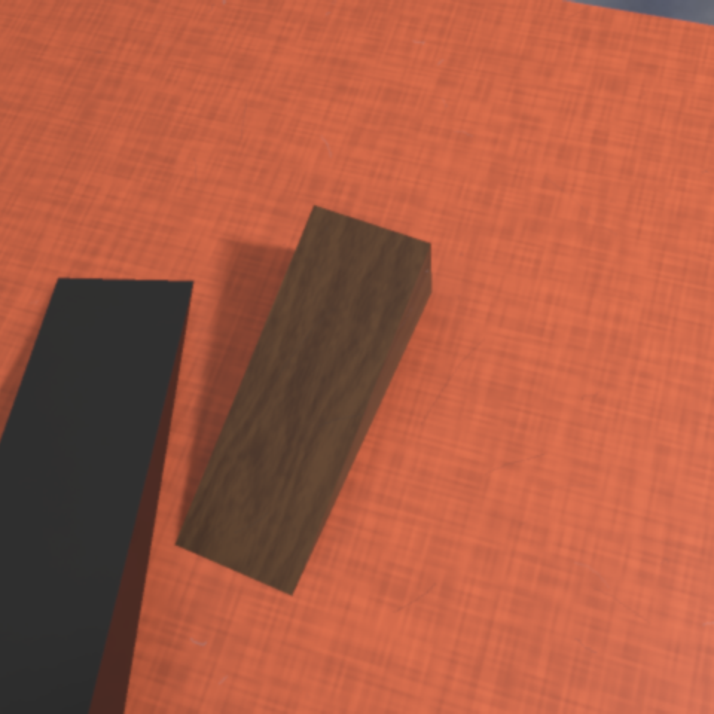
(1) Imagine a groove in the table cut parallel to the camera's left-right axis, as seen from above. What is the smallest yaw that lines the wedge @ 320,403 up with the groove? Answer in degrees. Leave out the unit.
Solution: 66
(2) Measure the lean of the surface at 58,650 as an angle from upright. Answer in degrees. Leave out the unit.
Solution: 78
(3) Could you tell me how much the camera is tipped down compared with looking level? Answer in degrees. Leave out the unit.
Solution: 64
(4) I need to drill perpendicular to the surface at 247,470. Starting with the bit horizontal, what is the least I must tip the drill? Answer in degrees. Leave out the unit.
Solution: 74
